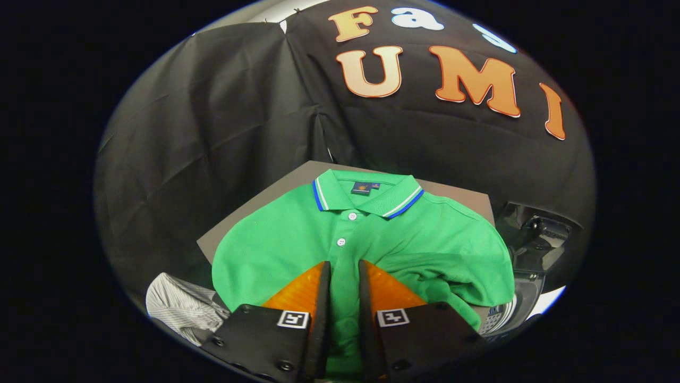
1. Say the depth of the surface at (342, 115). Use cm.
About 82 centimeters
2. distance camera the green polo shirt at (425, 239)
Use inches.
About 6 inches
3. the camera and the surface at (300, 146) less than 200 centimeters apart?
Yes
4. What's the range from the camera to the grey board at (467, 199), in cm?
About 23 centimeters
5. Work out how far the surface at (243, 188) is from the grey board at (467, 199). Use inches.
About 29 inches
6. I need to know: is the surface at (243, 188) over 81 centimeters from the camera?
No
